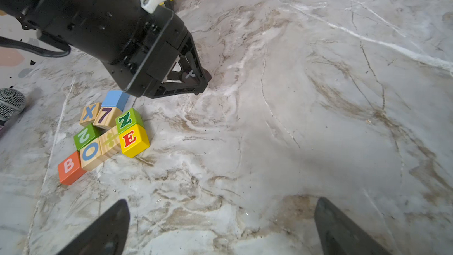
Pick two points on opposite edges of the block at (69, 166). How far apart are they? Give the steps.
Physical size ≈ 3.1 cm
Edges: (64, 160), (78, 178)
Apparent size = √((78 − 64)² + (178 − 160)²) = 23 px
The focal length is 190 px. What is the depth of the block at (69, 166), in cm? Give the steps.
Depth = focal length × physical size / apparent size = 190 × 3.1 / 23 = 25.6 cm
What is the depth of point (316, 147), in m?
0.200
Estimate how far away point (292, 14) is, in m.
0.314
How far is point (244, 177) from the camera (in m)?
0.203
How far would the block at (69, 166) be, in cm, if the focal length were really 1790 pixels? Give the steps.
Depth = focal length × physical size / apparent size = 1790 × 3.1 / 23 = 241.3 cm
